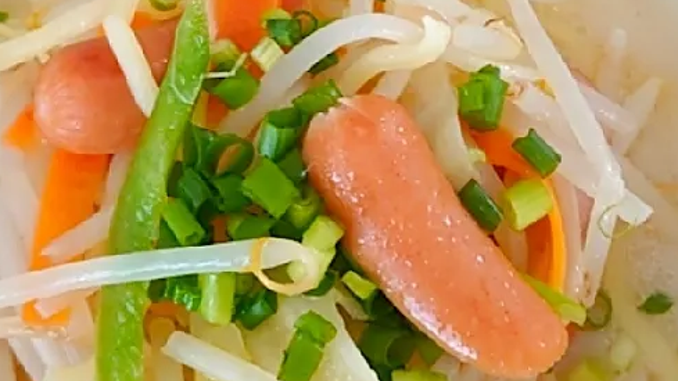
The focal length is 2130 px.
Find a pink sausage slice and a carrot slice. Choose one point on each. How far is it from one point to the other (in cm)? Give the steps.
Pink sausage slice: pixel (424, 240), depth ≈ 35.1 cm
Carrot slice: pixel (65, 211), depth ≈ 37.6 cm
Offset across the image ≈ 6.3 cm
Depth offset = 37.6 - 35.1 = 2.5 cm
Distance = sqrt(offset across the image^2 + depth offset^2) = sqrt(6.3^2 + 2.5^2) = 6.8 cm
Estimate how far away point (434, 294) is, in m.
0.35
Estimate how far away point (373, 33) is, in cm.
37.4
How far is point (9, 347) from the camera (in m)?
0.38
